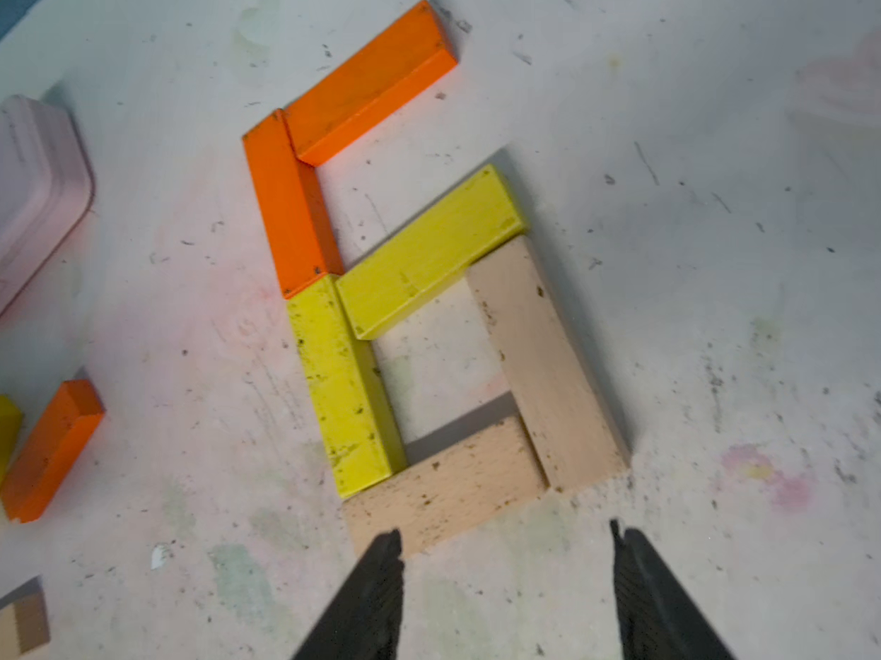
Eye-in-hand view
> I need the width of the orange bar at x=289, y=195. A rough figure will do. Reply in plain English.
From the image, the width of the orange bar at x=289, y=195 is estimated at 32 millimetres.
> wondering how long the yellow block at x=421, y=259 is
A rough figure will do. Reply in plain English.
Judging from the image, the yellow block at x=421, y=259 is about 89 millimetres long.
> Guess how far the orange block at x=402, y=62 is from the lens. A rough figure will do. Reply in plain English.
Measured from the camera, the orange block at x=402, y=62 is 220 millimetres away.
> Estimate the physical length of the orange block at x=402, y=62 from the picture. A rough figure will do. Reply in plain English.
The physical length of the orange block at x=402, y=62 comes to roughly 90 millimetres.
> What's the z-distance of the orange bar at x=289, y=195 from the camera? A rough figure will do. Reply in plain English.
In camera coordinates, the orange bar at x=289, y=195 has a depth of 236 millimetres.
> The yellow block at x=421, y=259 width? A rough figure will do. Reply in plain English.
The yellow block at x=421, y=259 is roughly 31 millimetres across.
